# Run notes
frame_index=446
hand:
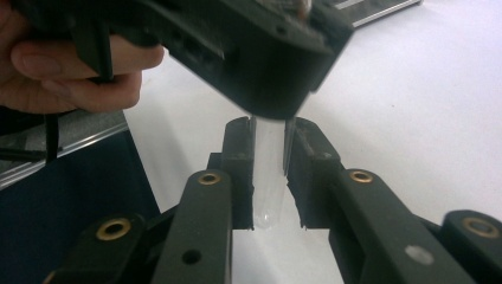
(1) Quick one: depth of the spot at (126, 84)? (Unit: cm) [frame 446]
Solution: 14.8 cm
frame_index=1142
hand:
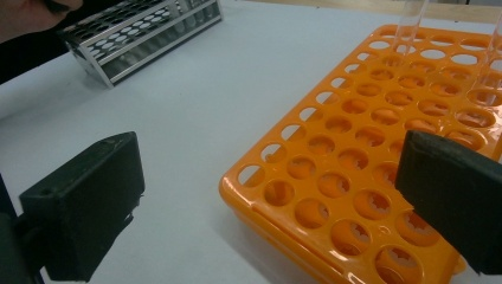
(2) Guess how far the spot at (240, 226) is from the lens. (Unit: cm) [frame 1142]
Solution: 19.5 cm
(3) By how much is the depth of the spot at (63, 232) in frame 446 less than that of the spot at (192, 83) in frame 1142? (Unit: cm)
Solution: 13.6 cm
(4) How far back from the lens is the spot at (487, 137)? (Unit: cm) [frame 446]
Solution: 19.4 cm
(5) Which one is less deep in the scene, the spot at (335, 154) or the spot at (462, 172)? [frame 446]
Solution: the spot at (335, 154)
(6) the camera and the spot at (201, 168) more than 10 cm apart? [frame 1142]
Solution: yes
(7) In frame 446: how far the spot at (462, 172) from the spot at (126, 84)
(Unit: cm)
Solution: 22.7 cm
